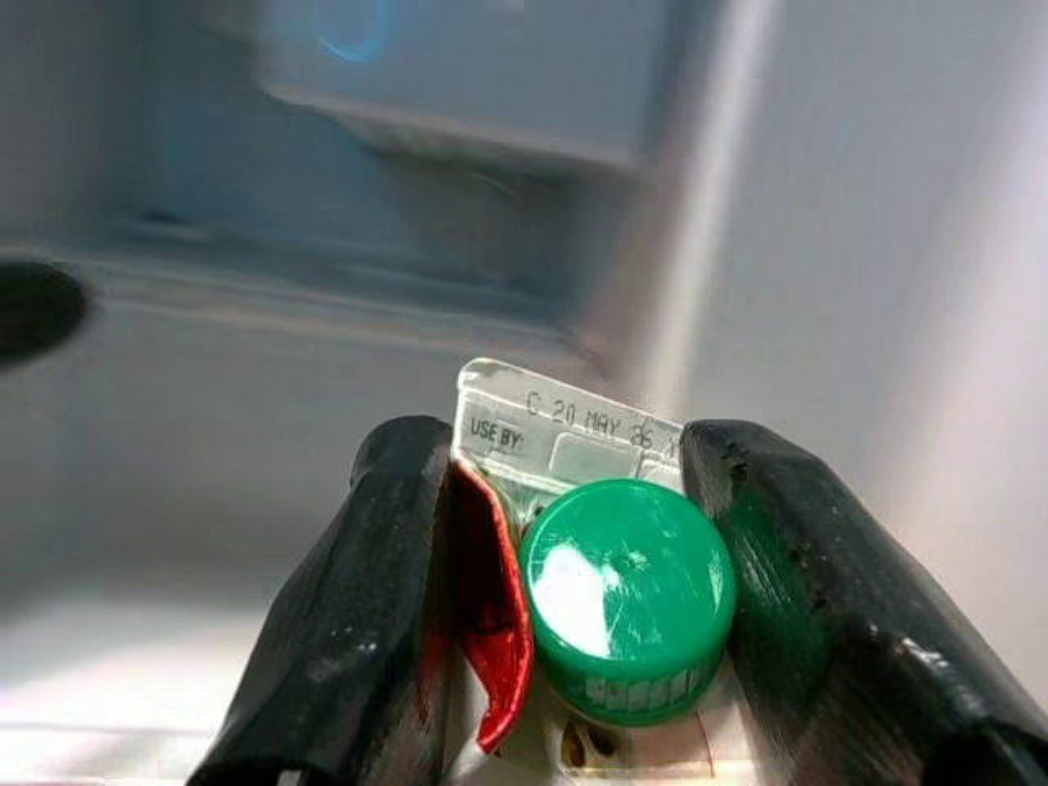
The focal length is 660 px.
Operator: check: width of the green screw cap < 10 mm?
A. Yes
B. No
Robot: B
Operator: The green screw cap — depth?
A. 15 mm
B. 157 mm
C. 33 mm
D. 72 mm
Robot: D
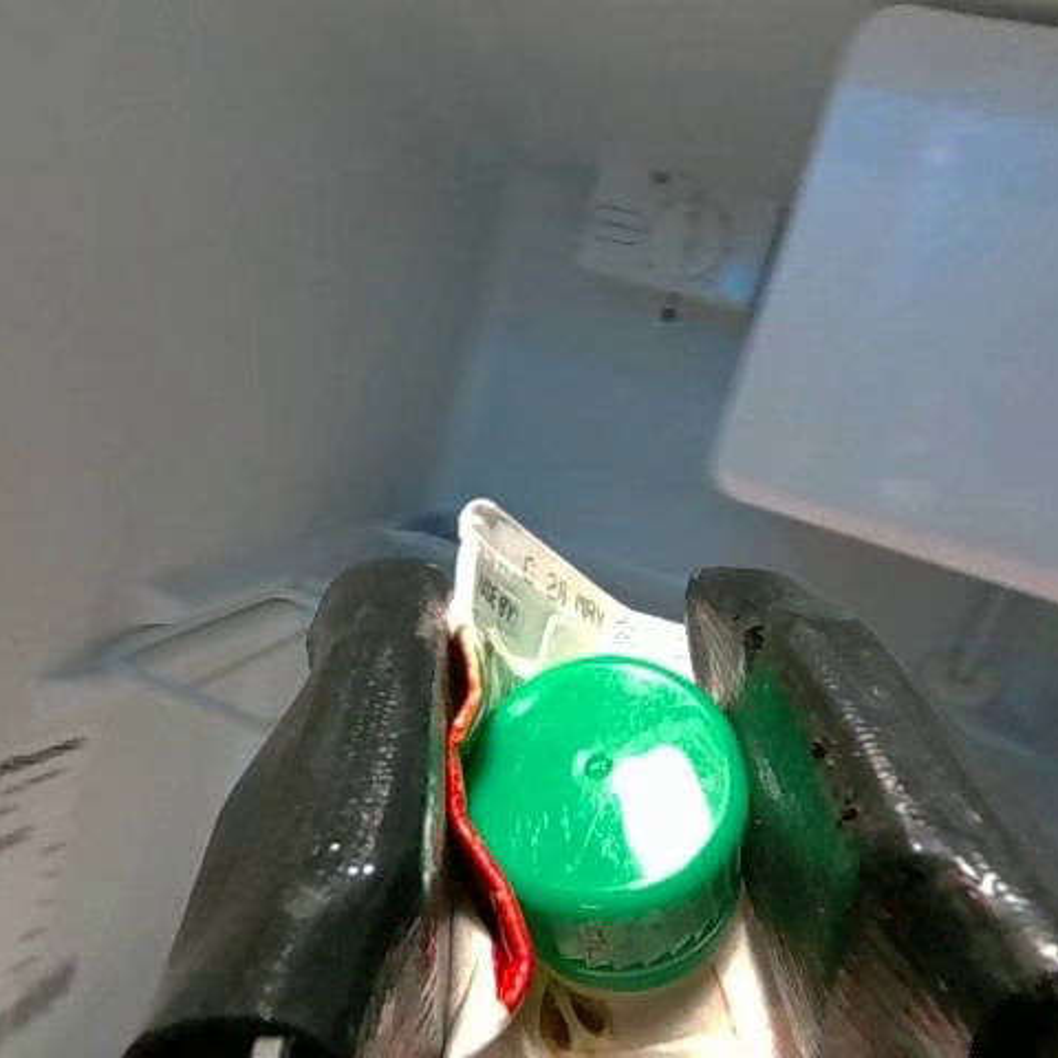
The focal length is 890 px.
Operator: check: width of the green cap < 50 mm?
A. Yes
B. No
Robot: A
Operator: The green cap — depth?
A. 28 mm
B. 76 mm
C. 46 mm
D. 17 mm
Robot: B
